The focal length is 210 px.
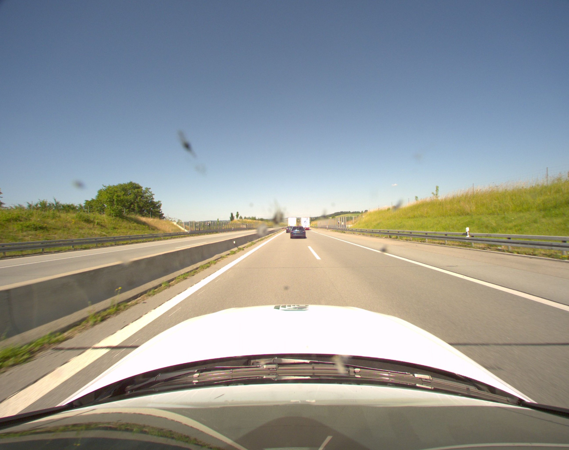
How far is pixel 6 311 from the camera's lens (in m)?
2.68

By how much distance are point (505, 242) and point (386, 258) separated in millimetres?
6394

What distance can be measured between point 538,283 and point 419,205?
76.0ft

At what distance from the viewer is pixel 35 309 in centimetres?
297

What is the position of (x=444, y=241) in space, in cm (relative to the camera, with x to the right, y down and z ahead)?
(1129, 128, 1538)

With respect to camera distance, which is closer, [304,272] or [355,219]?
[304,272]

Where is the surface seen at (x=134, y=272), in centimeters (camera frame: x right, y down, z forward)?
(-352, 111, 488)

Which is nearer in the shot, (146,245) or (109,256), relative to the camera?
(109,256)

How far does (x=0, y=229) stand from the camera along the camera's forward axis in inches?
611

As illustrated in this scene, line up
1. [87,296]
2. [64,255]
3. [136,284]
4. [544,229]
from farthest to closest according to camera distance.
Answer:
[64,255] → [544,229] → [136,284] → [87,296]

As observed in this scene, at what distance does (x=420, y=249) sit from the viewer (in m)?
12.5

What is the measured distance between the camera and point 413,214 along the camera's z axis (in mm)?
24729

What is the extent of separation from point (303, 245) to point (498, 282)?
11.6 m

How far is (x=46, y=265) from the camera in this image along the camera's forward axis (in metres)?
9.85

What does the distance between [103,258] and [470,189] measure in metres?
28.5

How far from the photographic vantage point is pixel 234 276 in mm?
6354

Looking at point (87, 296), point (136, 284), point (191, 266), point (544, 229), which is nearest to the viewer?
point (87, 296)

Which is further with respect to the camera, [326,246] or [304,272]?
[326,246]

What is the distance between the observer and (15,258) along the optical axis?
13.1 m

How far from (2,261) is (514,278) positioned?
2264 centimetres

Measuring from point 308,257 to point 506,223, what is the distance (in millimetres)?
12887

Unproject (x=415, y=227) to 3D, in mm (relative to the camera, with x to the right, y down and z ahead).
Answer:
(12657, 385, 21262)

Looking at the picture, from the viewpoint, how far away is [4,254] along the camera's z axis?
42.7ft
